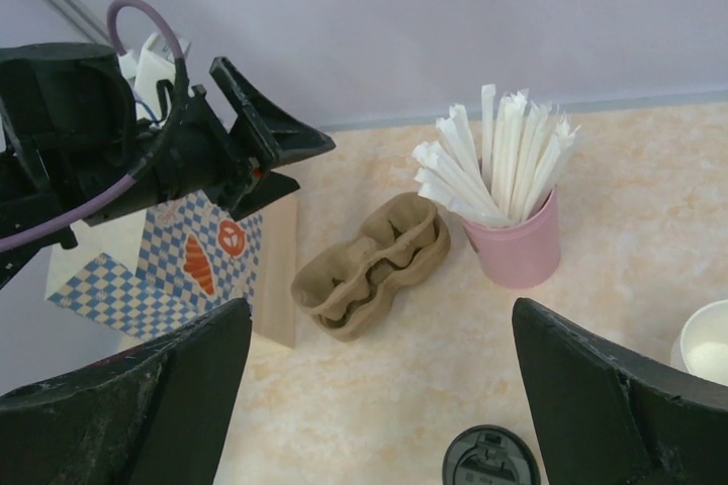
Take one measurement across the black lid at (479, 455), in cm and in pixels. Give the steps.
Physical span ~ 8.0 cm
Endpoints: (445, 455), (532, 455)
Span in the image = 532 - 445 = 87 px
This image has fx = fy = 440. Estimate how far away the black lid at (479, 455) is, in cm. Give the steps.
Distance from the camera = focal length * physical span / span in the image = 440 * 8.0 / 87 = 40.5 cm
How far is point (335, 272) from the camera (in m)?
0.612
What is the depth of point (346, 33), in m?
0.681
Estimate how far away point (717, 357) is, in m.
0.399
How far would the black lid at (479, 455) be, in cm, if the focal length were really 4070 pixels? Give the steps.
Distance from the camera = focal length * physical span / span in the image = 4070 * 8.0 / 87 = 374.3 cm
